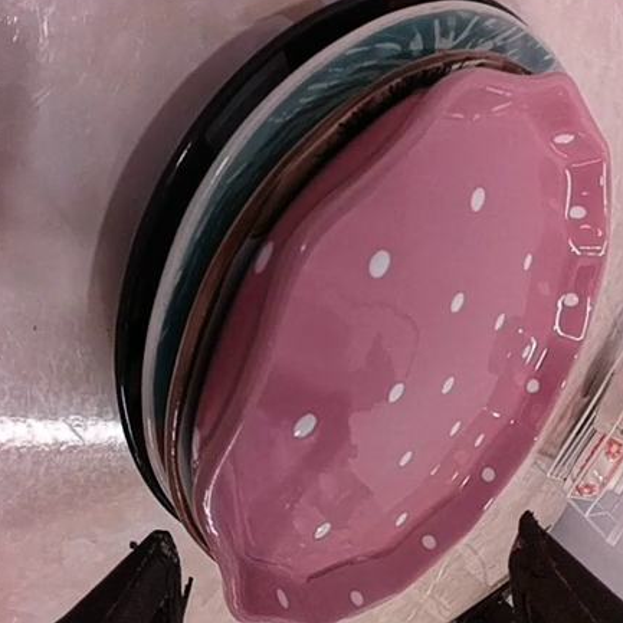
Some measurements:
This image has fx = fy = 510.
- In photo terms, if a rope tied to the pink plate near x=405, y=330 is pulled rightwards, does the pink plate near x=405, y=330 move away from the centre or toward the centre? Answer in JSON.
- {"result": "away from the centre"}
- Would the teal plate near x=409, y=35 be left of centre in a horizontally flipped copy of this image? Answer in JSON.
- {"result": "yes"}
